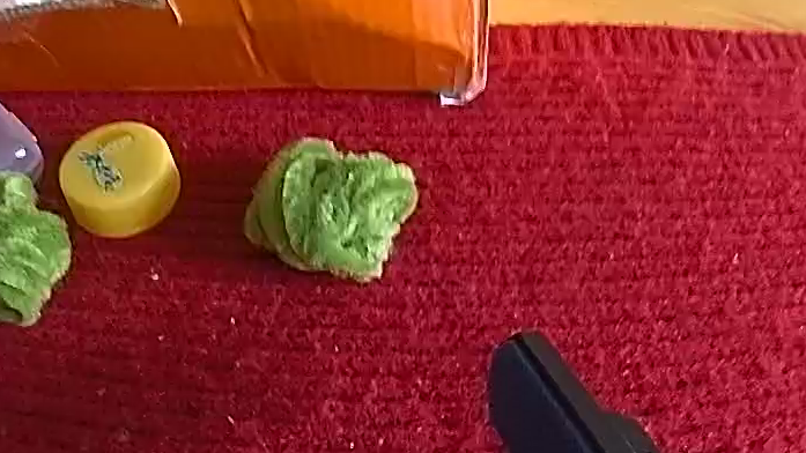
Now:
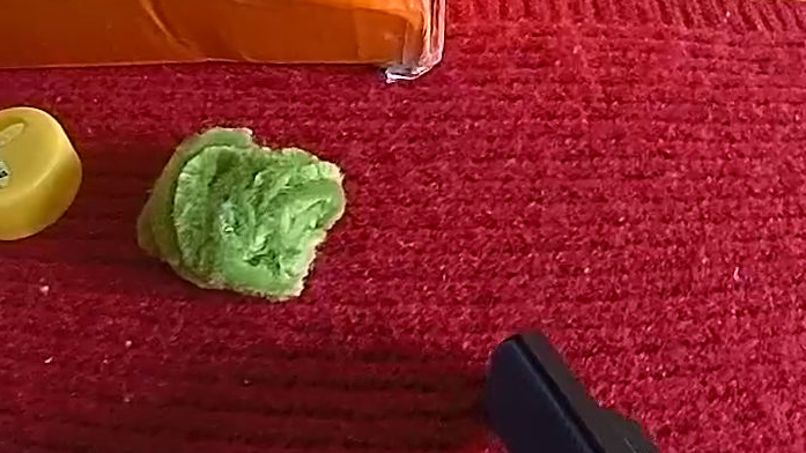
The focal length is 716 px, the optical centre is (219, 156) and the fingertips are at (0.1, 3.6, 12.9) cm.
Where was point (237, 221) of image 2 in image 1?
[335, 211]
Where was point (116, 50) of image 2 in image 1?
[205, 76]
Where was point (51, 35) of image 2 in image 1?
[149, 61]
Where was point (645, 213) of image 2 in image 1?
[659, 211]
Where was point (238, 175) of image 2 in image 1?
[334, 174]
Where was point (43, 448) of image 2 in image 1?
[160, 412]
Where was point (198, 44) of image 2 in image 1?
[279, 72]
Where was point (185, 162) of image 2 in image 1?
[288, 164]
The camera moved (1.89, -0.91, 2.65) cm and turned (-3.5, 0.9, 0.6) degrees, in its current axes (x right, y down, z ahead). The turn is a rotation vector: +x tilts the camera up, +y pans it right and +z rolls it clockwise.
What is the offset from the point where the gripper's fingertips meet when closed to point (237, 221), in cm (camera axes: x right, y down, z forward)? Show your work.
Match in image 1: (335, 211)
Lens distortion: small
Without the rotation = (335, 211) rotated by (3.5, -0.9, -0.6) degrees = (324, 166)
Parallax in x = 324 - 237 = 87 px
Pixels from centre = 324 - 219 = 105 px
Depth = (focal length * move right - pixels from centre * move ahead) / parallax = (716 * 1.89 - 105 * 2.65) / 87 = (1353.24 - 278.25) / 87 = 1074.99 / 87 = 12.4 cm
Right of the camera = (x - centre x) * depth / focal length = (237 - 219) * 12.4 / 716 = 0.3 cm
Down from the camera = (y - centre y) * depth / focal length = (221 - 156) * 12.4 / 716 = 1.1 cm
Offset = (right, down, depth) - fingertips = (0.3, 1.1, 12.4) - (0.1, 3.6, 12.9) = (0.2, -2.5, -0.5) cm
If I closed now, would that point be between the fingertips? no
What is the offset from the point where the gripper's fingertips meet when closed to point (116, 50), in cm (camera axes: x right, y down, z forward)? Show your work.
Match in image 1: (205, 76)
Lens distortion: small
Without the rotation = (205, 76) rotated by (3.5, -0.9, -0.6) degrees = (192, 32)
Parallax in x = 192 - 116 = 76 px
Pixels from centre = 192 - 219 = -27 px
Depth = (focal length * move right - pixels from centre * move ahead) / parallax = (716 * 1.89 - (-27) * 2.65) / 76 = (1353.24 - (-71.55)) / 76 = 1424.79 / 76 = 18.7 cm
Right of the camera = (x - centre x) * depth / focal length = (116 - 219) * 18.7 / 716 = -2.7 cm
Down from the camera = (y - centre y) * depth / focal length = (50 - 156) * 18.7 / 716 = -2.8 cm
Offset = (right, down, depth) - fingertips = (-2.7, -2.8, 18.7) - (0.1, 3.6, 12.9) = (-2.8, -6.4, 5.8) cm
If I closed now, would that point be between the fingertips? no
